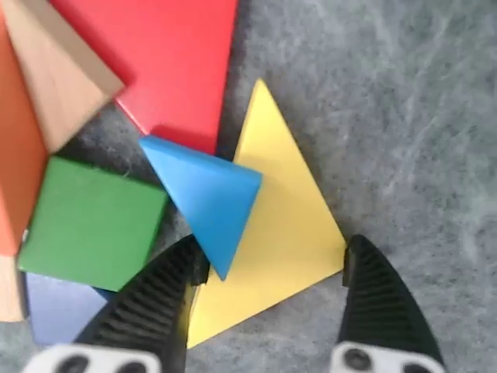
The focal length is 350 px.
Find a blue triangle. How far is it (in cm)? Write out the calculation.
Location: (209, 195)
Edge pixels: (179, 210), (247, 168)
Size in pixels = √((247 − 179)² + (210 − 168)²) = 80 px
True size ≈ 2.3 cm
Distance from the camera = focal length × true size ÷ size in pixels = 350 × 2.3 ÷ 80 = 10.1 cm
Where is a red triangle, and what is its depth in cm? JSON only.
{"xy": [168, 59], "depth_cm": 9.6}
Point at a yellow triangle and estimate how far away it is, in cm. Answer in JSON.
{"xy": [272, 233], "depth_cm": 11.3}
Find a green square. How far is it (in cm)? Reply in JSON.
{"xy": [92, 223], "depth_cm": 11.0}
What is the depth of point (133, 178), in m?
0.12
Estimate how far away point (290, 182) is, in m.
0.11
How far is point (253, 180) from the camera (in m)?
0.10
